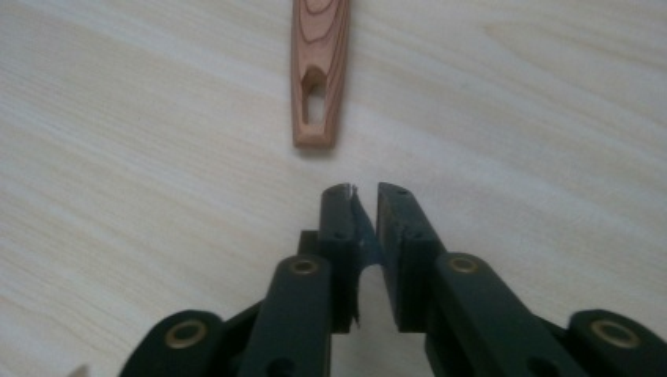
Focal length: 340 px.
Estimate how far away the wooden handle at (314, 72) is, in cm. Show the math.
Physical span ≈ 2.1 cm
Edge pixels: (291, 72), (343, 74)
Span in the image = √((343 - 291)² + (74 - 72)²) = 52 px
Distance from the camera = focal length · physical span / span in the image = 340 · 2.1 / 52 = 13.7 cm
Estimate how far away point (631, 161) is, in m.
0.131
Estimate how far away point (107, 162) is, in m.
0.149
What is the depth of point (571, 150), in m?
0.133
